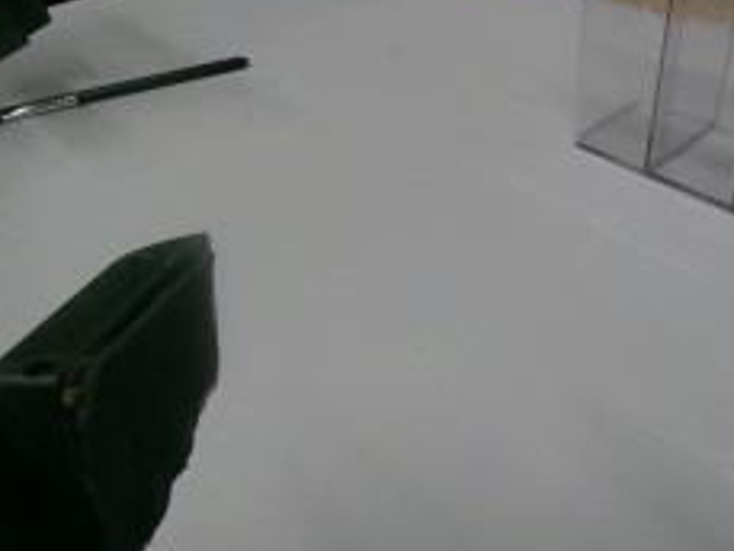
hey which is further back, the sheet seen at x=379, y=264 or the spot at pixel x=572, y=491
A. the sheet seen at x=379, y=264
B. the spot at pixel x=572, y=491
A

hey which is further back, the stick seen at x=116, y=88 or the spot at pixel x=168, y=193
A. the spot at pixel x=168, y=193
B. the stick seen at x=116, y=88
B

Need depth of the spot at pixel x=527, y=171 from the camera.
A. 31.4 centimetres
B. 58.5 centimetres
A

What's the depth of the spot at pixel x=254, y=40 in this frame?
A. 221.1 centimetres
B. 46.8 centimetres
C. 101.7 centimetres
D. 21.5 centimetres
B

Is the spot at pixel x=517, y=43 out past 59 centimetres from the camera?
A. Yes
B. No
B

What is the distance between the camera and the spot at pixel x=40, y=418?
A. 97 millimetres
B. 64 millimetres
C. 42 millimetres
B

